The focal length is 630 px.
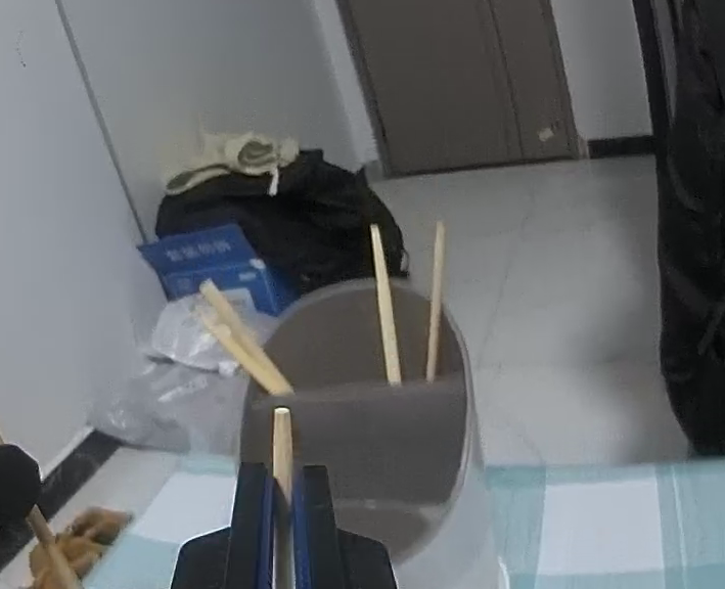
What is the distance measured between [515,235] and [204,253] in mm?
950

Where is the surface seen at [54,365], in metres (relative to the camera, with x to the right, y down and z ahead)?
(-0.619, 0.142, 1.160)

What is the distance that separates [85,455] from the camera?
1190 mm

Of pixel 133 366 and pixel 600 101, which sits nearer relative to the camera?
pixel 133 366

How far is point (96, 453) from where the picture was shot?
47.96 inches

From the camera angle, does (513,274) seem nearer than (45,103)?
No

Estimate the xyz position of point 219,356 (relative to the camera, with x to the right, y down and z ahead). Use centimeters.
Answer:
(-29.0, 12.6, 125.4)

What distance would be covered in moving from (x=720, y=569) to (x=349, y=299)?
0.251m

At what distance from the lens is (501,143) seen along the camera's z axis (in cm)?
250.5

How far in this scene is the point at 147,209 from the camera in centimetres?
145.3

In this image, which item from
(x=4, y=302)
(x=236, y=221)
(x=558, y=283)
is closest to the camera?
(x=4, y=302)

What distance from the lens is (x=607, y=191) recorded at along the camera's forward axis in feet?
6.578

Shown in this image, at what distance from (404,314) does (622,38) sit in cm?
228.2

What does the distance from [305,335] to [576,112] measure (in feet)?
7.631

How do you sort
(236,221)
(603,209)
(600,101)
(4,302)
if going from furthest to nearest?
(600,101) > (603,209) > (236,221) > (4,302)

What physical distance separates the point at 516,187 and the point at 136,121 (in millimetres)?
1378

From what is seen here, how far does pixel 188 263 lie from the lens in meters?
1.398

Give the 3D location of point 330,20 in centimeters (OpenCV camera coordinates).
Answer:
(-10.6, -112.3, 241.8)

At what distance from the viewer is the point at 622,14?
6.751 feet

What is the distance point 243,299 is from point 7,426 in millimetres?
599

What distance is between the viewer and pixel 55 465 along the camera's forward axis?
1.122 m

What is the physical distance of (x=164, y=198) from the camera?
1463mm

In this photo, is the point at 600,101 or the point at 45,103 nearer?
the point at 45,103
